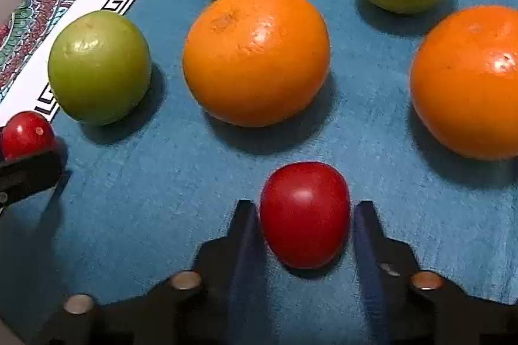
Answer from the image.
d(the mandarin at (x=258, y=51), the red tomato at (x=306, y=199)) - 0.051m
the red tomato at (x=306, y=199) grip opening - 0.028m
